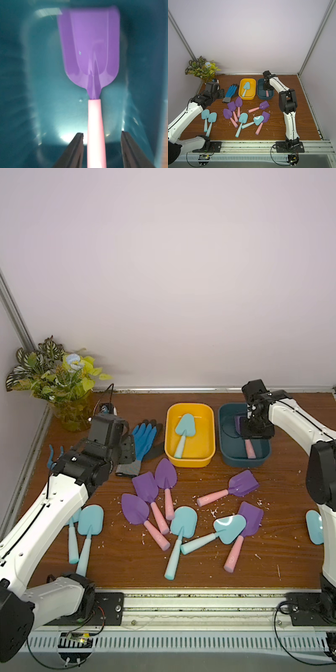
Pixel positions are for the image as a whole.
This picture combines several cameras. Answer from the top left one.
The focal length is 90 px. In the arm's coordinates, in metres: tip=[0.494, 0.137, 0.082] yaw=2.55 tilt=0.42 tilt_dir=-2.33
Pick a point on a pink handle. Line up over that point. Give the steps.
Pink handle: at (95, 126)
Where the gripper would land: (97, 127)
Offset right in the picture ≈ -0.003 m
Offset up in the picture ≈ 0.002 m
Picture right, in the arm's axes = (cos(yaw), sin(yaw)) = (cos(2.55), sin(2.55)) = (-0.830, 0.558)
Picture up, in the arm's axes = (-sin(yaw), cos(yaw)) = (-0.558, -0.830)
Move = offset right · picture right + offset up · picture up = -0.003 · (-0.830, 0.558) + 0.002 · (-0.558, -0.830) = (0.001, -0.003) m
Goal = tip + move = (0.494, 0.137) + (0.001, -0.003) = (0.495, 0.134) m
Distance to move = √(0.001² + (-0.003)²) = 0.003 m
Lined up before moving (within 0.02 m)? 0.003 < 0.02, so yes
